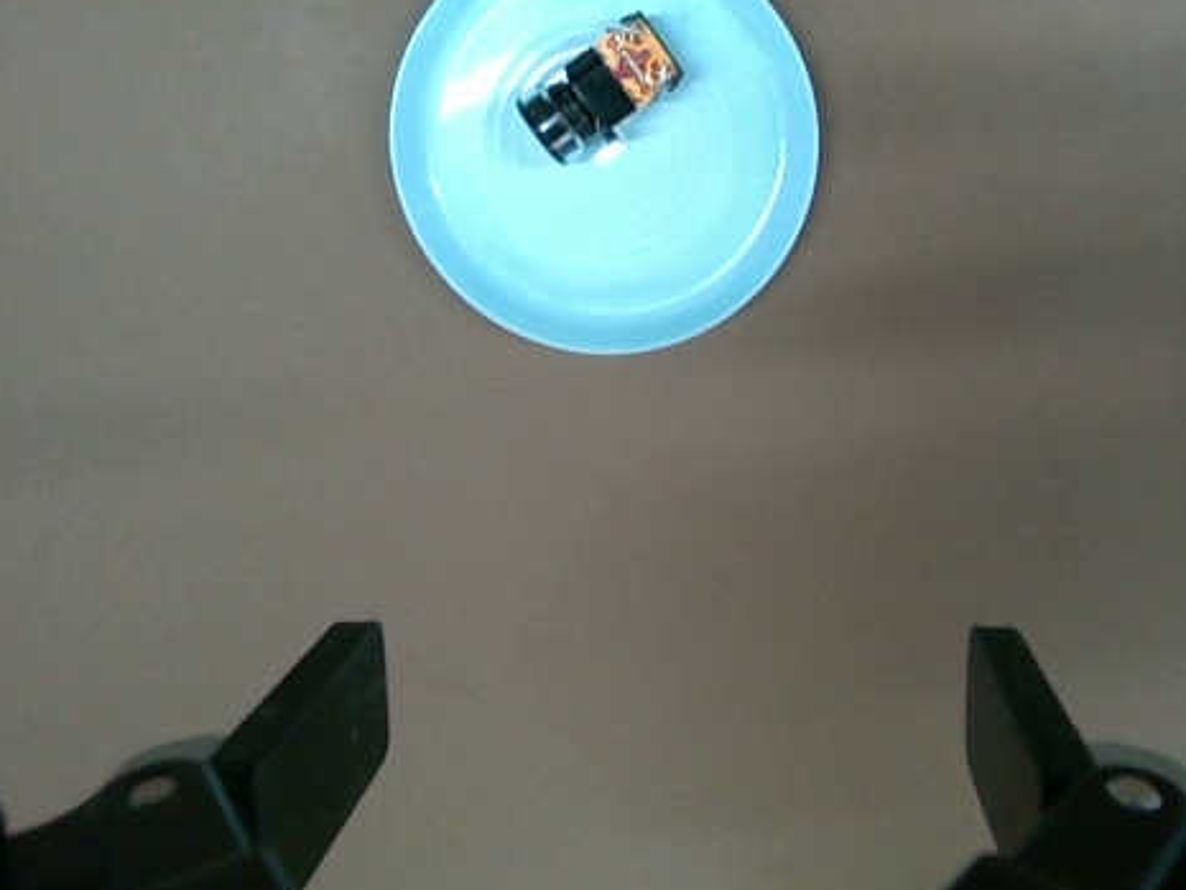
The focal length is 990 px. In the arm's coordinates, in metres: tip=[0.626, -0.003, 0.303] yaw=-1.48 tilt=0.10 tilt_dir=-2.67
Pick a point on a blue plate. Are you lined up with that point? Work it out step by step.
Blue plate: pixel (621, 251)
Spot straight below the gripper: (692, 328)
Gap right in the image ≈ -0.032 m
Gap up in the image ≈ 0.035 m
Image right, in the arm's axes = (cos(yaw), sin(yaw)) = (cos(-1.48), sin(-1.48)) = (0.091, -0.996)
Image up, in the arm's axes = (-sin(yaw), cos(yaw)) = (0.996, 0.091)
Move = gap right × image right + gap up × image up = -0.032 × (0.091, -0.996) + 0.035 × (0.996, 0.091) = (0.032, 0.035) m
New position = tip + move = (0.626, -0.003) + (0.032, 0.035) = (0.658, 0.032) m
Length of the move = √(0.032² + 0.035²) = 0.047 m
Lined up (within 0.02 m)? 0.047 ≥ 0.02, so no
